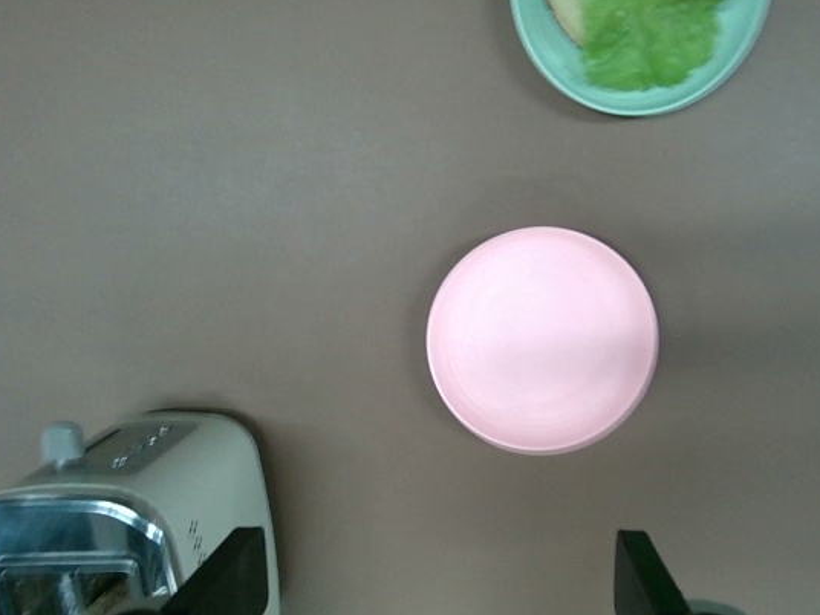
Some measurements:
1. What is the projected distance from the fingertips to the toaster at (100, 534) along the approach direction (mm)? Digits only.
223
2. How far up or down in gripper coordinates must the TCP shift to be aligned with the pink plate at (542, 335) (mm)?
35 up
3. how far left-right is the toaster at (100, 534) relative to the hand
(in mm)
243 left
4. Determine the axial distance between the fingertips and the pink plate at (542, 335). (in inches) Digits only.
14.6
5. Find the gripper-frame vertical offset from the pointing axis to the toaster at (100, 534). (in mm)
87 down
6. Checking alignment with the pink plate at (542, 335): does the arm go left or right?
right
